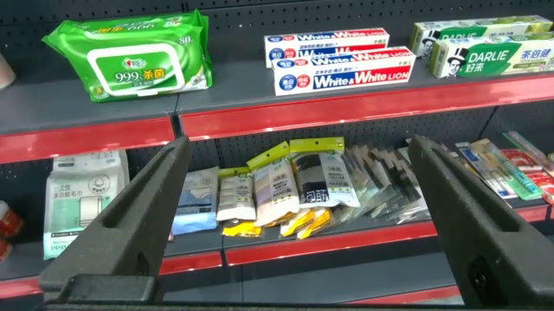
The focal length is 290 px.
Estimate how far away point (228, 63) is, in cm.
52.1
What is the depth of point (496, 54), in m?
0.424
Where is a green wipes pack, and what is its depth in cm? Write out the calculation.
Location: (130, 56)
Edge pixels: (69, 62), (206, 51)
Size in pixels = sqrt((206 - 69)^2 + (62 - 51)^2) = 137 px
Real size ≈ 18.5 cm
Distance = focal length * real size / size in pixels = 290 * 18.5 / 137 = 39.2 cm
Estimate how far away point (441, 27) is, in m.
0.473
